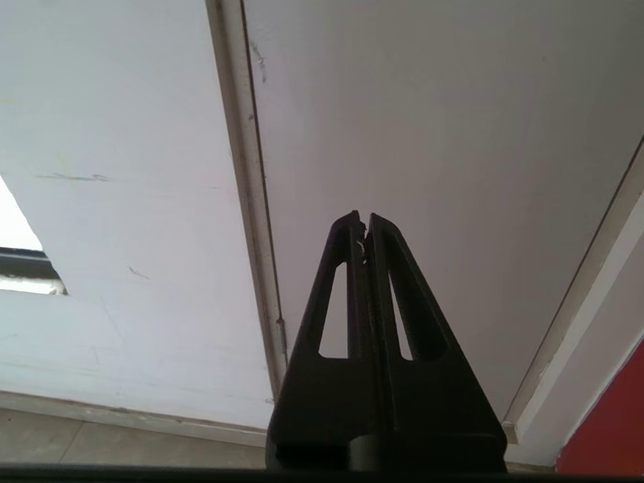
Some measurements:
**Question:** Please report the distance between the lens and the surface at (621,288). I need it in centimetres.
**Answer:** 63.9

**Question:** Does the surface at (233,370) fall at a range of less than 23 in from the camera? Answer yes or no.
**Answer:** No.

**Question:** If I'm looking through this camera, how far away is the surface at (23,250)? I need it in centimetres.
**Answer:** 91.3

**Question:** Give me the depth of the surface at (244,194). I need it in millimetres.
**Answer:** 672

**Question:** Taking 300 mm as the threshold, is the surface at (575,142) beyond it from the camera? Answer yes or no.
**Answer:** Yes.

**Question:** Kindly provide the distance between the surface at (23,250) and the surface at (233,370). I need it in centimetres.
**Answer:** 50.7

